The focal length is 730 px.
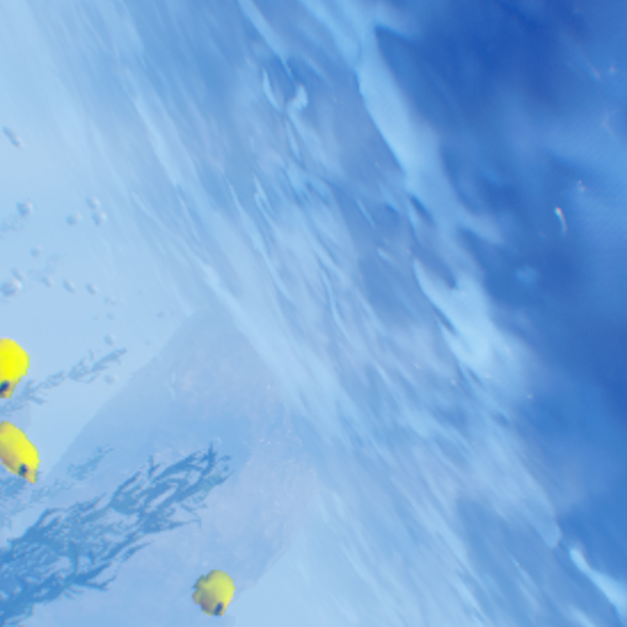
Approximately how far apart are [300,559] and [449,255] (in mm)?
45256

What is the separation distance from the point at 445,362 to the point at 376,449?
815 cm

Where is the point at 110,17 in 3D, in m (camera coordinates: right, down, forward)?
(-6.45, -9.04, 25.53)

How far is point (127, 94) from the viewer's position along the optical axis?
94.3 ft

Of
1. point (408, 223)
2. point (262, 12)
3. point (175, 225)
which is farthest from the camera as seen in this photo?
point (175, 225)

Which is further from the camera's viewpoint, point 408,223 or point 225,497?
point 225,497

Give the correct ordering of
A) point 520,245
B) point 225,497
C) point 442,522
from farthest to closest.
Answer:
point 225,497, point 442,522, point 520,245

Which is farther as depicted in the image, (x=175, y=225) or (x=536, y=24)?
(x=175, y=225)

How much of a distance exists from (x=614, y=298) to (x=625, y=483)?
3662mm

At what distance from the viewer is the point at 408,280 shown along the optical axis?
51.6ft

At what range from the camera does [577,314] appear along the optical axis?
11.3 meters

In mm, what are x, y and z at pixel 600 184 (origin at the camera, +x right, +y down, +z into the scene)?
(3623, -1513, 9783)

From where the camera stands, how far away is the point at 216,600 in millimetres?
7894

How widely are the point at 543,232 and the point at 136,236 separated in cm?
3505

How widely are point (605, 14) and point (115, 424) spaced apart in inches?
1183

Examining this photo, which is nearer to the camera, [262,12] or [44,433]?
[262,12]

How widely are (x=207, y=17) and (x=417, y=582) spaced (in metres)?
20.3

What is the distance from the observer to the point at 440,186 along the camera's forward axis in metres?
13.1

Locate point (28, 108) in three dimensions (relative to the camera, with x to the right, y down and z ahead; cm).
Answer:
(-2022, -1380, 5555)

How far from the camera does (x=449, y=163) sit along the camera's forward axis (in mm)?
12523

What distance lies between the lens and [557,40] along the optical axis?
944cm

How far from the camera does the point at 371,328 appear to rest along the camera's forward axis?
61.6 ft

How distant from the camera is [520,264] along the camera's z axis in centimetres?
1203
